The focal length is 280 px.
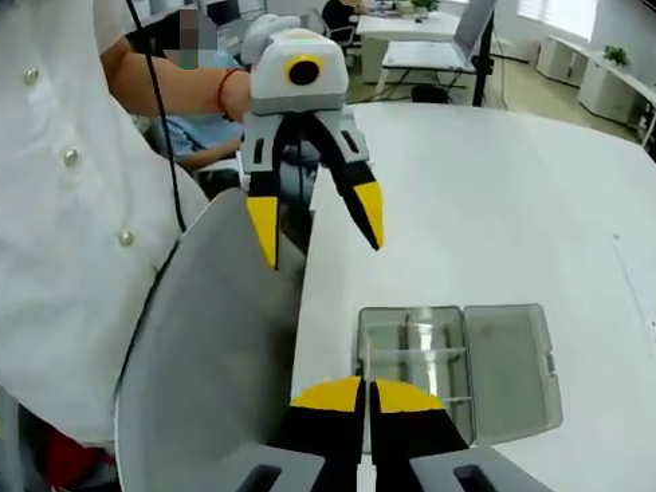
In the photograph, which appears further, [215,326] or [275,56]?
[215,326]

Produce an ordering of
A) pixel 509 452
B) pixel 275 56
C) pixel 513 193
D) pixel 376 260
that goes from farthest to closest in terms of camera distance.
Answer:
pixel 513 193 > pixel 376 260 > pixel 509 452 > pixel 275 56

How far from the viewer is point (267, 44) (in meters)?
0.172

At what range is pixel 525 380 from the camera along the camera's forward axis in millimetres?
237

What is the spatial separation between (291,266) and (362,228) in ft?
0.696

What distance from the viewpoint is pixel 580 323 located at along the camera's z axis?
0.896 feet

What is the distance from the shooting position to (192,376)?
0.823 feet

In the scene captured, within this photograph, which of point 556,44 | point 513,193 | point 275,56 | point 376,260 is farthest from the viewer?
point 556,44

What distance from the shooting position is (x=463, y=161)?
0.511 metres

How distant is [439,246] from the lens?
396 millimetres

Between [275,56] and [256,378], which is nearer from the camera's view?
[275,56]

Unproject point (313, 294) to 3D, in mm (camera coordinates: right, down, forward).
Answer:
(-21, 65, 379)

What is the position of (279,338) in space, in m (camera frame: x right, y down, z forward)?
(-0.067, 0.122, 0.361)

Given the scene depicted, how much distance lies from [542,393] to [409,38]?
2143 mm

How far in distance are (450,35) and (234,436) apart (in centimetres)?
229.4

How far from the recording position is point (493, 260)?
36.5 centimetres

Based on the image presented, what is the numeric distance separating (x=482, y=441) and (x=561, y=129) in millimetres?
857

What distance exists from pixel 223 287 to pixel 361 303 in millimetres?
173

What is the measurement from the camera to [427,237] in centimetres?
40.7

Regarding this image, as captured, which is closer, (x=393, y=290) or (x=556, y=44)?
(x=393, y=290)

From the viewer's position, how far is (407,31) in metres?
1.523

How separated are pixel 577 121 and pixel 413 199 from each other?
3182 mm

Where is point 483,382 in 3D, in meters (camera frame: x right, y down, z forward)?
(0.162, 0.148, 0.245)
